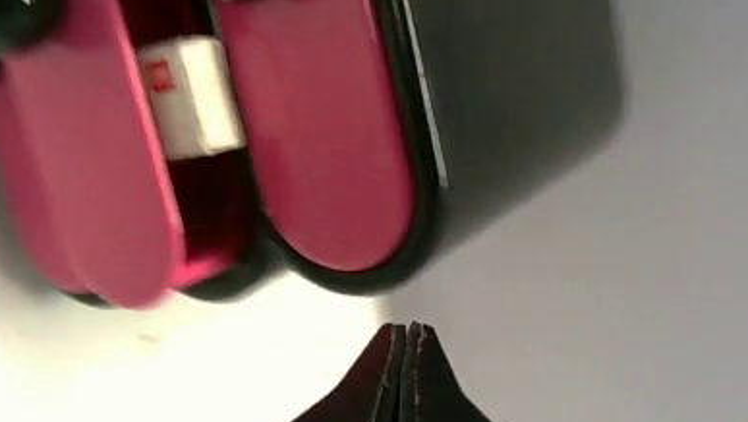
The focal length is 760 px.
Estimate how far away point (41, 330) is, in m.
0.290
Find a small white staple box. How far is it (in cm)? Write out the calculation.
Location: (188, 82)
Edge pixels: (177, 38), (206, 155)
Apparent size = √((206 - 177)² + (155 - 38)²) = 121 px
Real size ≈ 3.1 cm
Distance from the camera = focal length · real size / apparent size = 760 · 3.1 / 121 = 19.5 cm
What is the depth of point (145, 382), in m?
0.330
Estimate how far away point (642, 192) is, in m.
0.407
